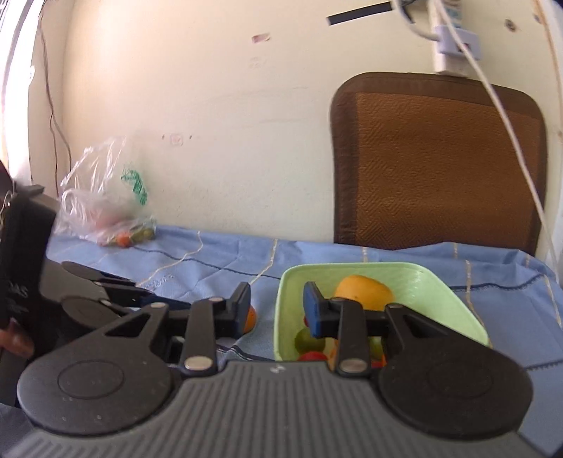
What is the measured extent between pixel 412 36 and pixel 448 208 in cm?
27.7

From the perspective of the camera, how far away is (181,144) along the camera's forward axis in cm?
49.4

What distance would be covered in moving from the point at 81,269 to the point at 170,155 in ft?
1.227

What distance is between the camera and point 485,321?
224mm

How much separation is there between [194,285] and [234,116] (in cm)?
29.5

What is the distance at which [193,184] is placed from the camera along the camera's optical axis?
51.4 cm

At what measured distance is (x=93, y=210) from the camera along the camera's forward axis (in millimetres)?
467

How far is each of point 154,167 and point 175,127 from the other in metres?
0.111

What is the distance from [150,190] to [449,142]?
23.86 inches

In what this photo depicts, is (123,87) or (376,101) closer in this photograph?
(376,101)

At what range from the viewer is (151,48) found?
0.443 m

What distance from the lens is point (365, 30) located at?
310 mm

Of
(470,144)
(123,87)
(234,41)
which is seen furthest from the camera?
(123,87)

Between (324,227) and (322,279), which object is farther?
(324,227)

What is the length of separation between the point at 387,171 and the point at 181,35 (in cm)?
48.5

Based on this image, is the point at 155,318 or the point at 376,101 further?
the point at 376,101

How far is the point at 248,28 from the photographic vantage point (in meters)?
0.370

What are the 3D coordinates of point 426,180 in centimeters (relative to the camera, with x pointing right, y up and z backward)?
(22.1, 6.9, -33.8)

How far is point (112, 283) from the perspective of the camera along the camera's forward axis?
0.208 m

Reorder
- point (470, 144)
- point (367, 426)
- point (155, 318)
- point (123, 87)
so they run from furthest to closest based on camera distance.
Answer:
point (123, 87)
point (470, 144)
point (155, 318)
point (367, 426)

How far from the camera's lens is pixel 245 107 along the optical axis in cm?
42.4

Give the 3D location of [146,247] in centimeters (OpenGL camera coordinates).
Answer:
(-27.0, -4.2, -50.1)

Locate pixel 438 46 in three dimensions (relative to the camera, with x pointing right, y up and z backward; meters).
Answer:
(0.215, 0.239, -0.235)
